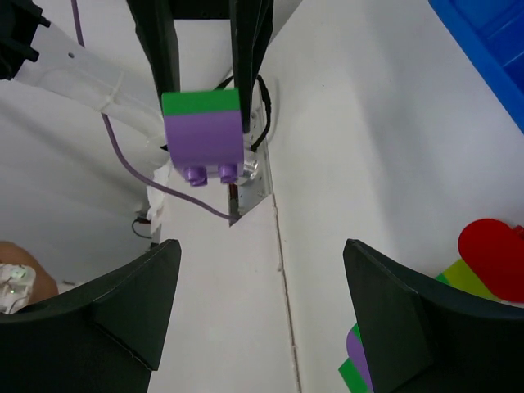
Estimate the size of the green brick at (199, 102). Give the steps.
Real size ≈ 3.1 cm
Opposite edges: (162, 104), (239, 100)
Size in pixels = √((239 - 162)² + (104 - 100)²) = 77 px
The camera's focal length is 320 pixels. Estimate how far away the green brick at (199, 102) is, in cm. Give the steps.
Distance from the camera = focal length × real size / size in pixels = 320 × 3.1 / 77 = 12.9 cm
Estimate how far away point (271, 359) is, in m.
0.422
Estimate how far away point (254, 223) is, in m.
0.536
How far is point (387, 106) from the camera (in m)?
0.370
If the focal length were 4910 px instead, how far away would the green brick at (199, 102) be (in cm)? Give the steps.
Distance from the camera = focal length × real size / size in pixels = 4910 × 3.1 / 77 = 197.7 cm
